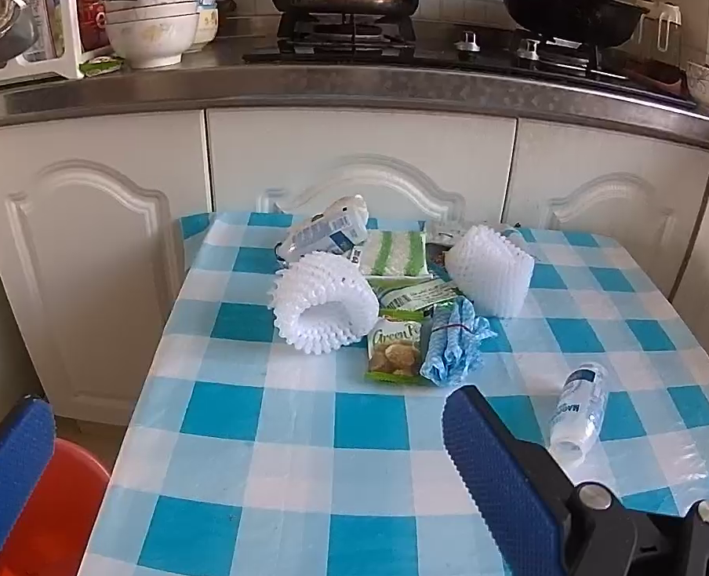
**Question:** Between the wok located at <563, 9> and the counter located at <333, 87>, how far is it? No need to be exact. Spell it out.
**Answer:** Four hundred seventy-five millimetres

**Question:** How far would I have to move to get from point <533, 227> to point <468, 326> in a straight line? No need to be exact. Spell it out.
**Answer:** Three hundred thirty-seven millimetres

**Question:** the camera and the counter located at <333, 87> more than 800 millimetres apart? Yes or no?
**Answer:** No

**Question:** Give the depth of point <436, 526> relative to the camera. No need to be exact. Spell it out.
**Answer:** Two hundred eighty-eight millimetres

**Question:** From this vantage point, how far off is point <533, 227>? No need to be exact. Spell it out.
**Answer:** Six hundred seventy-nine millimetres

